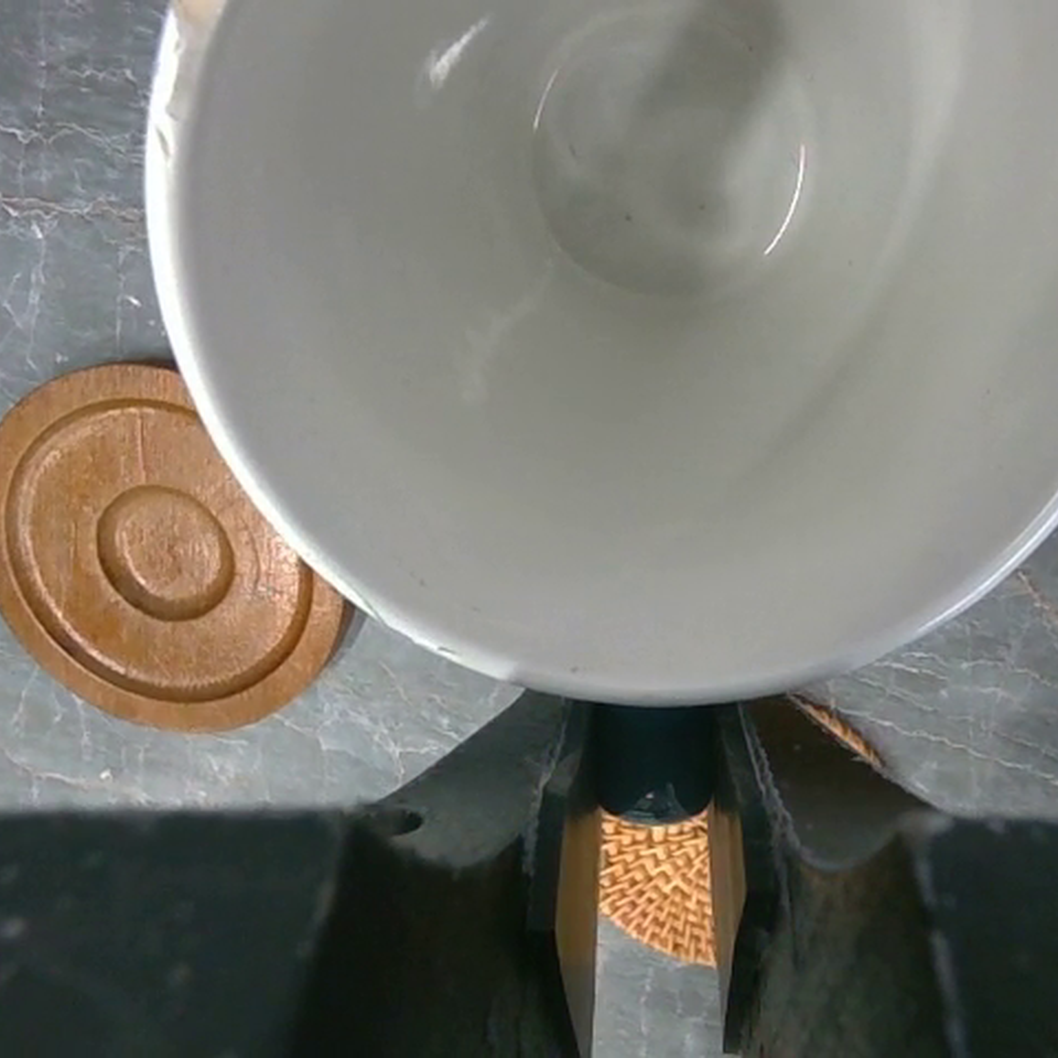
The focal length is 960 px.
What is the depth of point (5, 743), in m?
0.303
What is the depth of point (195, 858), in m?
0.033
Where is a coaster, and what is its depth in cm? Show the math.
Position in the image: (155, 596)
Edges: (22, 402), (254, 722)
Apparent size = √((254 - 22)² + (722 - 402)²) = 395 px
Physical size ≈ 10.8 cm
Distance from the camera = focal length · physical size / apparent size = 960 · 10.8 / 395 = 26.2 cm
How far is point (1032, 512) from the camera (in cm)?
8.4
